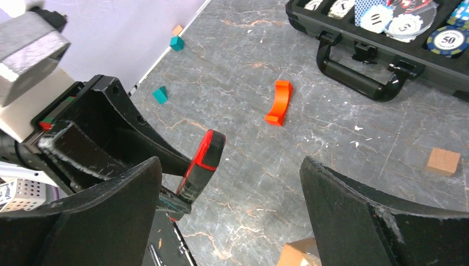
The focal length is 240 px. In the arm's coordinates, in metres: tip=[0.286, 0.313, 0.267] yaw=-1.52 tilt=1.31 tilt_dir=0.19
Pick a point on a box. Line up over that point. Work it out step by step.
Box: at (300, 254)
Going straight down, the gripper lands at: (311, 202)
Gap right in the image: about 0.006 m (measured parallel to the ground, though from here the point appears left of the landing spot)
Gap up in the image: about -0.062 m
Image right, in the arm's axes = (cos(yaw), sin(yaw)) = (cos(-1.52), sin(-1.52)) = (0.051, -0.999)
Image up, in the arm's axes = (-sin(yaw), cos(yaw)) = (0.999, 0.051)
Move = gap right * image right + gap up * image up = 0.006 * (0.051, -0.999) + (-0.062) * (0.999, 0.051) = (-0.062, -0.009) m
Target = tip + move = (0.286, 0.313) + (-0.062, -0.009) = (0.224, 0.304) m
Distance to move = sqrt((-0.062)^2 + (-0.009)^2) = 0.063 m
Lined up before moving (within 0.02 m)? 0.063 >= 0.02, so no
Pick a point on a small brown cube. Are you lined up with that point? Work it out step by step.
Small brown cube: at (443, 160)
Going straight down, the gripper lands at: (311, 202)
Gap right in the image: about 0.162 m
Gap up in the image: about 0.036 m
Image right, in the arm's axes = (cos(yaw), sin(yaw)) = (cos(-1.52), sin(-1.52)) = (0.051, -0.999)
Image up, in the arm's axes = (-sin(yaw), cos(yaw)) = (0.999, 0.051)
Move = gap right * image right + gap up * image up = 0.162 * (0.051, -0.999) + 0.036 * (0.999, 0.051) = (0.044, -0.160) m
Target = tip + move = (0.286, 0.313) + (0.044, -0.160) = (0.330, 0.153) m
Distance to move = sqrt(0.044^2 + (-0.160)^2) = 0.166 m
Lined up (within 0.02 m)? 0.166 >= 0.02, so no
